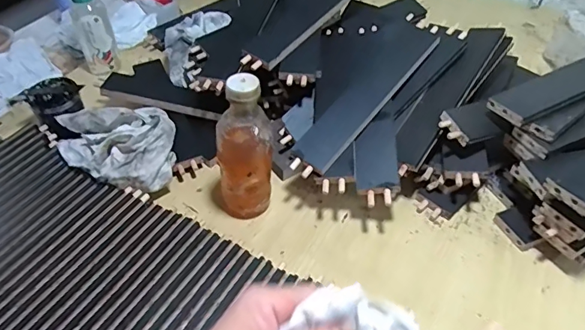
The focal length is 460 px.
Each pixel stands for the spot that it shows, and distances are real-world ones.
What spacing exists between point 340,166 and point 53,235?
370 millimetres

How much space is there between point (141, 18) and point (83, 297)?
663 millimetres

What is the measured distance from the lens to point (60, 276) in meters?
0.511

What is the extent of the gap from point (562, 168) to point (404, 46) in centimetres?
27.4

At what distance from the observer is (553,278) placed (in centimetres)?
58.9

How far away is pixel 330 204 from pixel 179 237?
22.4cm

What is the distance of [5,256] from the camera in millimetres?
536

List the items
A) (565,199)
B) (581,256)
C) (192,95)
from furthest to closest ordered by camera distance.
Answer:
(192,95)
(581,256)
(565,199)

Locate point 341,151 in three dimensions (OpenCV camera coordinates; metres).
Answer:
(0.064, -0.019, 0.623)

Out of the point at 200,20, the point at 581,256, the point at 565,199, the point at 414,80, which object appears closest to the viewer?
the point at 565,199

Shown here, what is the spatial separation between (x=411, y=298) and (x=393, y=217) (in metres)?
0.126

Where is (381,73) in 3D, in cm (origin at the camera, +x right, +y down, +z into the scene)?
(12.9, -13.3, 68.0)

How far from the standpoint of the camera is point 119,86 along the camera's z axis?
78.1 centimetres

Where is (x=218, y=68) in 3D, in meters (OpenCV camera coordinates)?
(-0.117, -0.150, 0.719)

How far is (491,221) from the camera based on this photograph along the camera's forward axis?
650 millimetres

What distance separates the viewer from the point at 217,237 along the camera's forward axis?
1.845 ft

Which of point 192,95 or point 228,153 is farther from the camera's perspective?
point 192,95

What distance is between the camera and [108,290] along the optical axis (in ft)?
1.653

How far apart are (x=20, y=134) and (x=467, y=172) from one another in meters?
0.642

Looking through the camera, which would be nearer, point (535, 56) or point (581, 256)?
point (581, 256)

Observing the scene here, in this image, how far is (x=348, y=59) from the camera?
73.1 centimetres

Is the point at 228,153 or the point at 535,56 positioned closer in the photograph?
the point at 228,153

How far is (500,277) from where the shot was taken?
1.943 ft
